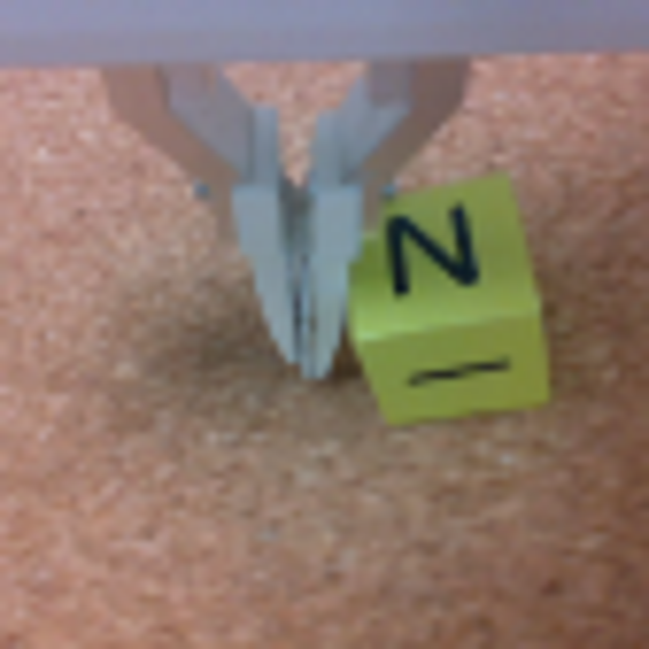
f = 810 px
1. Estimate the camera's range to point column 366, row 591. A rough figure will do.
About 157 millimeters
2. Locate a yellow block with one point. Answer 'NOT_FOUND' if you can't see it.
column 444, row 312
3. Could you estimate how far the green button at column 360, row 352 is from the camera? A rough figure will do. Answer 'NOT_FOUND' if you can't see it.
NOT_FOUND
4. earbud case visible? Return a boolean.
False
